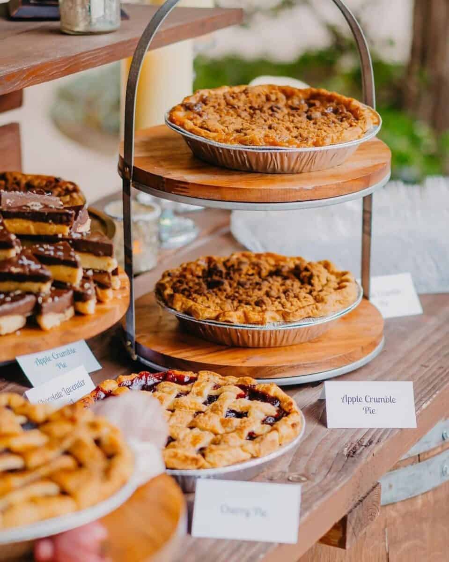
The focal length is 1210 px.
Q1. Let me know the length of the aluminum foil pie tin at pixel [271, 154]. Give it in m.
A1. Around 0.223 meters.

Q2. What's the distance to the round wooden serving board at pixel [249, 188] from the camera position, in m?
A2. Around 1.258 meters.

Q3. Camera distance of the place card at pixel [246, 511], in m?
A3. Around 1.134 meters.

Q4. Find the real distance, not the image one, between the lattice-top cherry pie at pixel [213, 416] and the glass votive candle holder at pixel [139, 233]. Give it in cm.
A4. Around 50.7 centimeters.

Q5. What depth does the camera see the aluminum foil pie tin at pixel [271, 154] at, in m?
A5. Around 1.272 meters.

